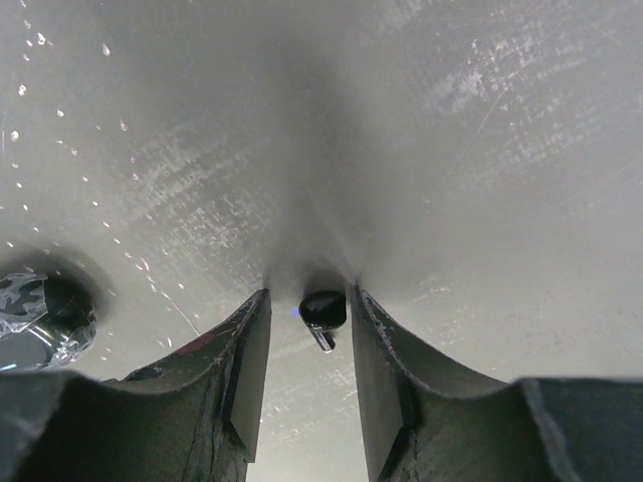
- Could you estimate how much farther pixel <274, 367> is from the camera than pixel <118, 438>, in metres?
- 0.134 m.
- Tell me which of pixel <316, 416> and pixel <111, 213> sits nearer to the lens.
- Pixel <111, 213>.
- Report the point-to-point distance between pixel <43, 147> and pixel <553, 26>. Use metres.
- 0.153 m.
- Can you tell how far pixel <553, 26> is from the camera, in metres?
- 0.101 m.
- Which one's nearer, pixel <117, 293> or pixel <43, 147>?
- Pixel <43, 147>.
